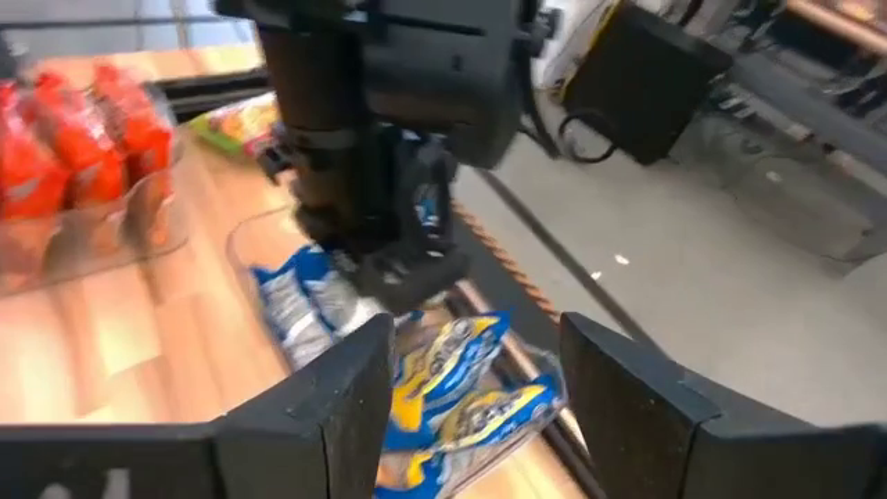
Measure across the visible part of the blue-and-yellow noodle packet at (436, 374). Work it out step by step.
Physical size ≈ 5.8 cm
Edges: (407, 353), (463, 395)
Apparent size = sqrt((463 - 407)^2 + (395 - 353)^2) = 70 px
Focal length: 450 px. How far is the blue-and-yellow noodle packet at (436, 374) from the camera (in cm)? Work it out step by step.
Depth = focal length * physical size / apparent size = 450 * 5.8 / 70 = 37.3 cm
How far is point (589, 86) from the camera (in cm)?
219.1
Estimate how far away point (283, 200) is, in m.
0.53
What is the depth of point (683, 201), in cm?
217.8
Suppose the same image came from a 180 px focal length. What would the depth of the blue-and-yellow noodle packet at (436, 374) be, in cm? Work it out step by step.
Depth = focal length * physical size / apparent size = 180 * 5.8 / 70 = 14.9 cm
